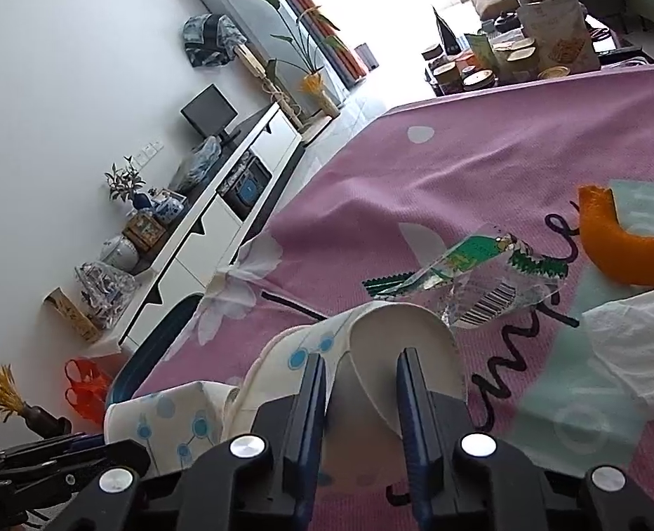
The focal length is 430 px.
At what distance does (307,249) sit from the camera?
30.7cm

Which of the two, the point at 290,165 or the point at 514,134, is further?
the point at 290,165

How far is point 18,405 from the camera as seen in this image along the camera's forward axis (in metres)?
1.202

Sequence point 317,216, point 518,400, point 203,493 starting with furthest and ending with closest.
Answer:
point 317,216
point 518,400
point 203,493

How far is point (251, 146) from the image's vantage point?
8.139 feet

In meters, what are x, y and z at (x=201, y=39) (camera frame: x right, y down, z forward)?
(-0.927, -1.603, 2.693)

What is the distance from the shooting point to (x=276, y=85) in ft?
9.970

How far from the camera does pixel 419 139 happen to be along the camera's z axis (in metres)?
0.337

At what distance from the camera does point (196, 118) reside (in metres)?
2.544

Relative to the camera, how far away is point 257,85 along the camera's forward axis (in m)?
3.137

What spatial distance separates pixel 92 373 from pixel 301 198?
63.65 inches

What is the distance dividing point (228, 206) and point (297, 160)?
0.823 meters

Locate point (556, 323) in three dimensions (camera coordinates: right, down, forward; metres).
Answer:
(0.090, 0.023, 0.153)

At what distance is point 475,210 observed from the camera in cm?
23.0

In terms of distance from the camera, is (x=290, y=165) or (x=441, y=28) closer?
(x=441, y=28)

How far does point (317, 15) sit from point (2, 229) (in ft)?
9.176

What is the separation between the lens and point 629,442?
0.104m

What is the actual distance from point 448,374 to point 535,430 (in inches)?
1.71

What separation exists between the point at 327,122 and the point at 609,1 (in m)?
2.132

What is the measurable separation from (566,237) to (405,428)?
13.8 cm

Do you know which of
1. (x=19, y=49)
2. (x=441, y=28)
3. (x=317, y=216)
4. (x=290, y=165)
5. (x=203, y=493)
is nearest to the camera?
(x=203, y=493)

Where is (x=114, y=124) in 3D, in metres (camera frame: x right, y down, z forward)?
(-1.193, -0.773, 2.104)

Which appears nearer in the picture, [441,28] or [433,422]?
[433,422]
